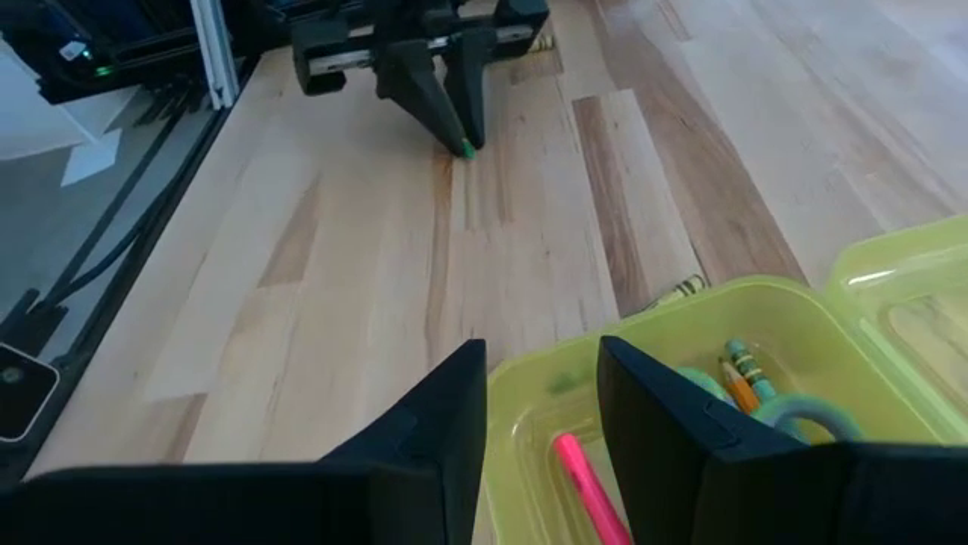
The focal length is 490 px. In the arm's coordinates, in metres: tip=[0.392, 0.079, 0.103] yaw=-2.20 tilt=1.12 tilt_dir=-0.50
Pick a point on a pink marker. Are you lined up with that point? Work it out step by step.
Pink marker: at (602, 515)
Going straight down, the gripper lands at: (589, 498)
Error right in the image ≈ 0.004 m
Error up in the image ≈ -0.006 m
Image right, in the arm's axes = (cos(yaw), sin(yaw)) = (cos(-2.20), sin(-2.20)) = (-0.589, -0.808)
Image up, in the arm's axes = (-sin(yaw), cos(yaw)) = (0.808, -0.589)
Move = error right × image right + error up × image up = 0.004 × (-0.589, -0.808) + (-0.006) × (0.808, -0.589) = (-0.007, 0.000) m
Goal = tip + move = (0.392, 0.079) + (-0.007, 0.000) = (0.385, 0.079) m
Length of the move = √((-0.007)² + 0.000²) = 0.007 m
Lined up (within 0.02 m)? 0.007 < 0.02, so yes
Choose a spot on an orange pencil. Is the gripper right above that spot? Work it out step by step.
Orange pencil: at (741, 392)
Going straight down, the gripper lands at: (589, 498)
Error right in the image ≈ 0.065 m
Error up in the image ≈ 0.035 m
Image right, in the arm's axes = (cos(yaw), sin(yaw)) = (cos(-2.20), sin(-2.20)) = (-0.589, -0.808)
Image up, in the arm's axes = (-sin(yaw), cos(yaw)) = (0.808, -0.589)
Move = error right × image right + error up × image up = 0.065 × (-0.589, -0.808) + 0.035 × (0.808, -0.589) = (-0.010, -0.073) m
Goal = tip + move = (0.392, 0.079) + (-0.010, -0.073) = (0.382, 0.006) m
Length of the move = √((-0.010)² + (-0.073)²) = 0.074 m
Lined up (within 0.02 m)? 0.074 ≥ 0.02, so no
